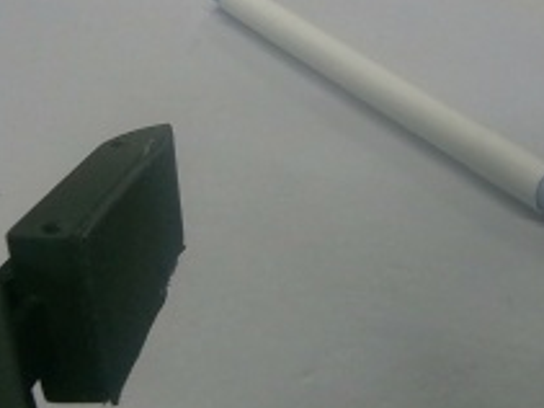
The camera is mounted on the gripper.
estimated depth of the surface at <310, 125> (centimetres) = 17.9
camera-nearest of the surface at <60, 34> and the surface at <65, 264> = surface at <65, 264>
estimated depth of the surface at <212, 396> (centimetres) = 13.9
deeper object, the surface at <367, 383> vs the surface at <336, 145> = surface at <336, 145>
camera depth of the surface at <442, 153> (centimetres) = 16.7
